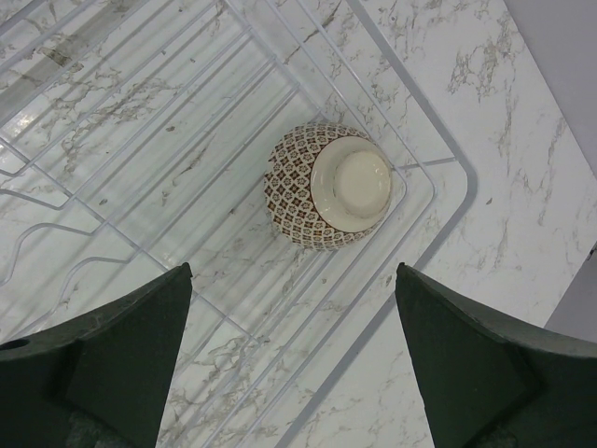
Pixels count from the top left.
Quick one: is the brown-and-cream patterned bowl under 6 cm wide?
Nope
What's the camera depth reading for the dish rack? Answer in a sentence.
The image puts the dish rack at a depth of 29 cm.
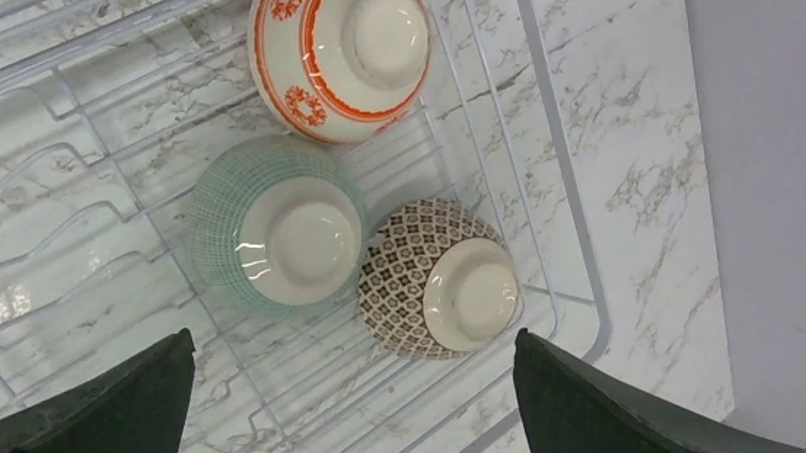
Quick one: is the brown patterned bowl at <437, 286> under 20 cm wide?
Yep
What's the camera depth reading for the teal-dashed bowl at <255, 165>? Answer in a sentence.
The image puts the teal-dashed bowl at <255, 165> at a depth of 30 cm.
